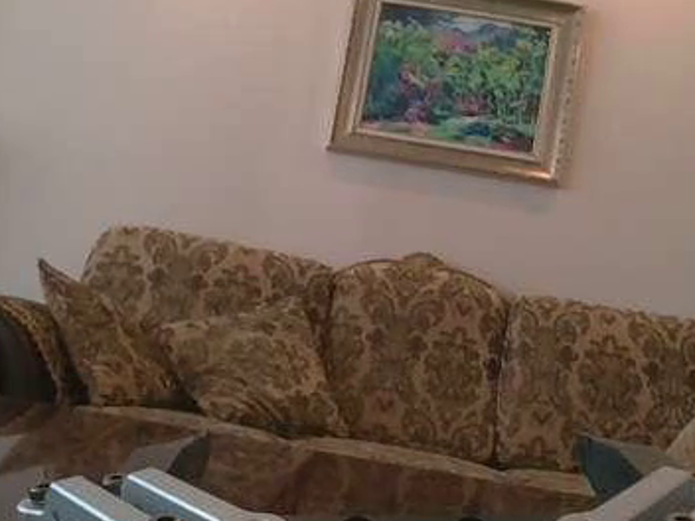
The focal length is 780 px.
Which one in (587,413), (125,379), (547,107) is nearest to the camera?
(125,379)

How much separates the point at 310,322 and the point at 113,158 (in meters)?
0.980

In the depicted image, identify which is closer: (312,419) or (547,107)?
(312,419)

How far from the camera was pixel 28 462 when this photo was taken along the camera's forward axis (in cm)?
79.2

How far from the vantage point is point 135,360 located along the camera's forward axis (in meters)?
1.905

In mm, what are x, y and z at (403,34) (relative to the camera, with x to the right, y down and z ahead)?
(198, -794, 2720)

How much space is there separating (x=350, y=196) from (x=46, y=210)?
105.4 cm

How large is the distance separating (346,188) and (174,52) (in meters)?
0.785

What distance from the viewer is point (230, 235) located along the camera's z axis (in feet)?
8.709

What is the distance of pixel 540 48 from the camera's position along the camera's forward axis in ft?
8.845

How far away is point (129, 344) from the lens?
1942 millimetres

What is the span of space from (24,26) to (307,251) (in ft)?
4.290

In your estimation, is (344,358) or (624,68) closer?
(344,358)

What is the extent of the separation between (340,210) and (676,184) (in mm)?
1155

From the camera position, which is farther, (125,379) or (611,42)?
(611,42)

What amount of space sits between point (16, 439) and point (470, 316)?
1.581 m

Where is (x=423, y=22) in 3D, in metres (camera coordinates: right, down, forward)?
(0.267, -0.837, 2.721)

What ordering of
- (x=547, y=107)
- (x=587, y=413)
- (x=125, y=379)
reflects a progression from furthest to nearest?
(x=547, y=107) > (x=587, y=413) > (x=125, y=379)

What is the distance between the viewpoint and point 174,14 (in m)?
2.769

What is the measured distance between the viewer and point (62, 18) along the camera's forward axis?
2781 mm

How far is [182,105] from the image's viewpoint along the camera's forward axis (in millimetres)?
2723

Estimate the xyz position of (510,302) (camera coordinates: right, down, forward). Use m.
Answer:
(0.501, 0.130, 2.374)

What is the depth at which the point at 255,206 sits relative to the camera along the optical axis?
8.756 ft
